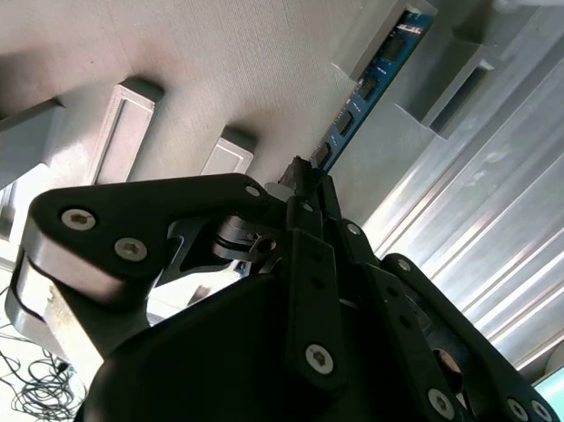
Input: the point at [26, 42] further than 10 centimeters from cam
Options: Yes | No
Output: Yes
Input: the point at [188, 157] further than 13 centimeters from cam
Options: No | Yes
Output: Yes
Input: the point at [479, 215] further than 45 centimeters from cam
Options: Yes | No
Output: No
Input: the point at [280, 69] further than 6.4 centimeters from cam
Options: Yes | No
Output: Yes
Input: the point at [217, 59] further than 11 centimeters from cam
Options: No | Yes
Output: Yes
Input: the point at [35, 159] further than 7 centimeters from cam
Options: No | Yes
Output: Yes
